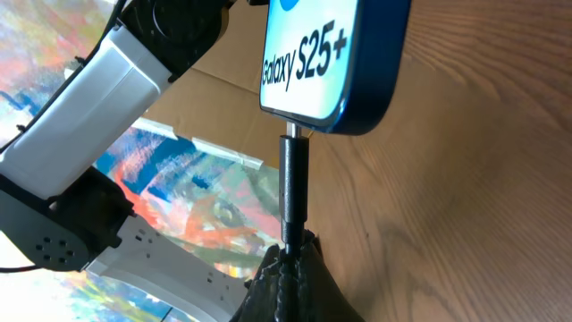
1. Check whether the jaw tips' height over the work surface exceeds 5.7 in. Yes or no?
Yes
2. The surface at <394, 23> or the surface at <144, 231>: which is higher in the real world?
surface at <144, 231>
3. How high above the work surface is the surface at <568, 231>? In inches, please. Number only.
0.0
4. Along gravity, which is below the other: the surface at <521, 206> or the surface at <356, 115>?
surface at <521, 206>
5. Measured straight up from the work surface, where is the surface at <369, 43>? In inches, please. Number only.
9.8
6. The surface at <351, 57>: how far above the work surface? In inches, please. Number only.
9.9
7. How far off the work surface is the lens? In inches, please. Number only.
10.5
